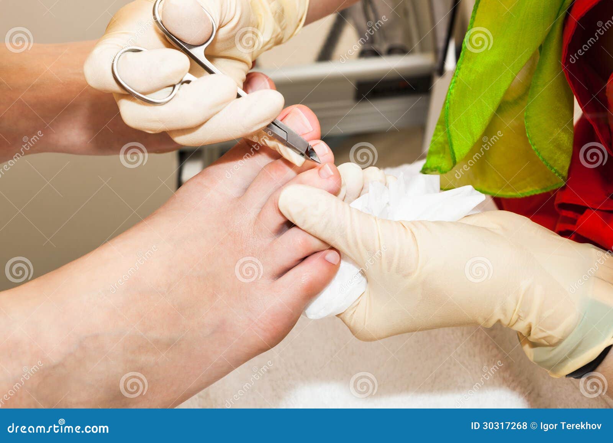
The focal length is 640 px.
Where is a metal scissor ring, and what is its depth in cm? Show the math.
Location: (134, 90)
Edges: (113, 60), (171, 99)
Size in pixels = sqrt((171 - 113)^2 + (99 - 60)^2) = 70 px
Physical size: about 4.6 cm
Distance = focal length * physical size / size in pixels = 640 * 4.6 / 70 = 42.1 cm
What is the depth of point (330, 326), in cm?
54.2
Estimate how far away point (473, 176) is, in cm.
58.0
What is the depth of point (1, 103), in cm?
55.3
